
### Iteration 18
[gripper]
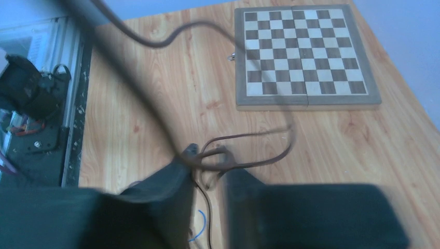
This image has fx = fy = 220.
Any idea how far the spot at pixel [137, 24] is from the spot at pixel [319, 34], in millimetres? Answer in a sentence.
The real-world distance between the spot at pixel [137, 24] and the spot at pixel [319, 34] is approximately 468 mm.

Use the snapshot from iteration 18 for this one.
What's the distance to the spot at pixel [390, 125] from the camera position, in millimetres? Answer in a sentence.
Looking through the camera, the spot at pixel [390, 125] is about 438 mm away.

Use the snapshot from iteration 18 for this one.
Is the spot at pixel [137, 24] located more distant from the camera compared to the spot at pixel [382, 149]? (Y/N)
Y


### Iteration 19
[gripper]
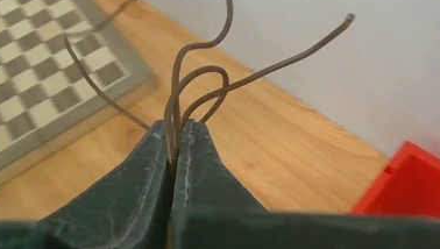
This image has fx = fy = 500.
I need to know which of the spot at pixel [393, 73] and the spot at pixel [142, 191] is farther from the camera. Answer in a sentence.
Comparing how far the spot at pixel [393, 73] and the spot at pixel [142, 191] are from the camera, the farther is the spot at pixel [393, 73].

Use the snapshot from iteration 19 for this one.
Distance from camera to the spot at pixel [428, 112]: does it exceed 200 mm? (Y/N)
Y

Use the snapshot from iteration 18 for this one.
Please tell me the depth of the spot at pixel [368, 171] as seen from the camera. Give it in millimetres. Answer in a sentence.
As far as I can tell, the spot at pixel [368, 171] is 403 mm from the camera.

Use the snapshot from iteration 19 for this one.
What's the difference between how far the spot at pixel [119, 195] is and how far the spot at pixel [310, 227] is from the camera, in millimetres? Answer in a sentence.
Relative to the spot at pixel [310, 227], the spot at pixel [119, 195] is further back by 53 mm.

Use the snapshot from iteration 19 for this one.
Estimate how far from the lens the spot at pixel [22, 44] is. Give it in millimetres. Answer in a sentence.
The scene depth at the spot at pixel [22, 44] is 640 mm.

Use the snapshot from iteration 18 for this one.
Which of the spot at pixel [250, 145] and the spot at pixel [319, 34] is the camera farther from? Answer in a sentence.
Checking the spot at pixel [250, 145] against the spot at pixel [319, 34], the farther from the camera turns out to be the spot at pixel [319, 34].

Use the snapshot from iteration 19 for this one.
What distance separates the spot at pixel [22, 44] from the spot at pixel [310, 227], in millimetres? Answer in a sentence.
Measured in 3D, the distance from the spot at pixel [22, 44] to the spot at pixel [310, 227] is 671 mm.

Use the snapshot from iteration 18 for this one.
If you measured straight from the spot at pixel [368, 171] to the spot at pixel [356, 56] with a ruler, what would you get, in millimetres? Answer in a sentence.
Going straight from the spot at pixel [368, 171] to the spot at pixel [356, 56] covers 250 mm.

